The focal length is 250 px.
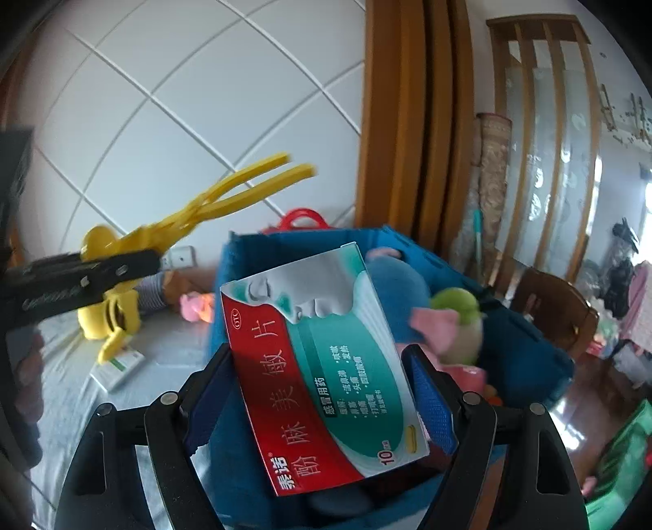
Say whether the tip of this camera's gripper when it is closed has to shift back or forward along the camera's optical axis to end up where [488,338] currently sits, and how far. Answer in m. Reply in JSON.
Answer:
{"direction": "forward", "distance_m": 0.231}

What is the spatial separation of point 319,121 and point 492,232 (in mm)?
1011

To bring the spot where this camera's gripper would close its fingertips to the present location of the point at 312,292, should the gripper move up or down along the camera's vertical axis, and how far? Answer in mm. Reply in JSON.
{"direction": "up", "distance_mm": 30}

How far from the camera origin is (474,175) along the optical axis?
96.6cm

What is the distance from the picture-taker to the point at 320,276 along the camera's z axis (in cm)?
11.5

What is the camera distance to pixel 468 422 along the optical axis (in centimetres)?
6.1

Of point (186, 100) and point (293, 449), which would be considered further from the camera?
point (186, 100)

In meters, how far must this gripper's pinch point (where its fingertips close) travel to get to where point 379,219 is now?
0.87

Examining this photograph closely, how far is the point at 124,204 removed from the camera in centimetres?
68.8

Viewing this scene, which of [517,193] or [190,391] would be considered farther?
[517,193]

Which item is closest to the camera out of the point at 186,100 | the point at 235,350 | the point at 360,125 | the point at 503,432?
the point at 503,432

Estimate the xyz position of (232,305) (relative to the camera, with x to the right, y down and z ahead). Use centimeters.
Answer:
(-4.2, 1.3, 11.5)

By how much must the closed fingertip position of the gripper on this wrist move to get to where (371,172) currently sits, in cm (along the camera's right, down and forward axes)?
(18.2, -41.4, 70.2)

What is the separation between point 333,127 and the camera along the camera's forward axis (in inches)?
32.15

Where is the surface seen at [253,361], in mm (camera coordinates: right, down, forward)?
(-30, 37, 104)

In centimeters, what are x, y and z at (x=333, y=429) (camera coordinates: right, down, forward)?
(0.5, 6.1, 8.9)

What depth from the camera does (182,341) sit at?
2.191 ft

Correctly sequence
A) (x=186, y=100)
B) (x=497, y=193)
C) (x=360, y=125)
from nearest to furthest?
(x=186, y=100) < (x=360, y=125) < (x=497, y=193)

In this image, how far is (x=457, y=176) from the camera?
90.0 cm

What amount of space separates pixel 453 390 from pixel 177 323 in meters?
0.86

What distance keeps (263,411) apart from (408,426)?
6.1 cm

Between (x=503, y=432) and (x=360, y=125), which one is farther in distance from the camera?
(x=360, y=125)

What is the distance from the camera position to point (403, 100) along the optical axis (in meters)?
0.71

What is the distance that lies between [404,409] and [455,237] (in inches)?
45.91

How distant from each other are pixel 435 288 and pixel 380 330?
44.7 cm

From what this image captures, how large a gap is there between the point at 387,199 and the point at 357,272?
2.862 ft

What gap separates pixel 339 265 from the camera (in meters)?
0.12
